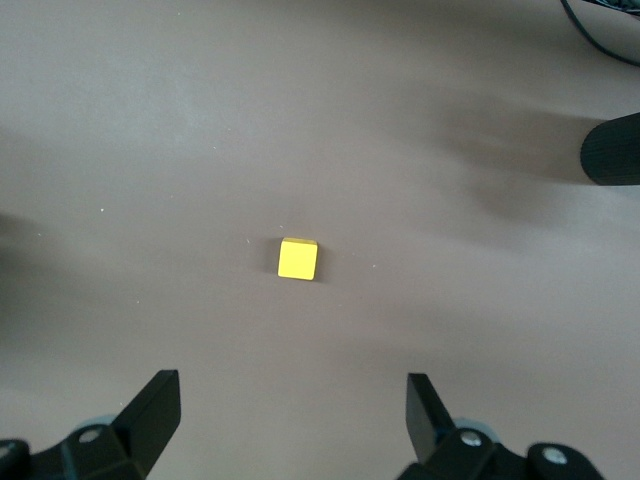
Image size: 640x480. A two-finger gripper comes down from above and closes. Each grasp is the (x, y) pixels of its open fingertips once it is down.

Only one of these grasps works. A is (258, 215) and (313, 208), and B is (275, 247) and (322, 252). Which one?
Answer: B

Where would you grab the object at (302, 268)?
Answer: [[274, 254], [322, 259]]

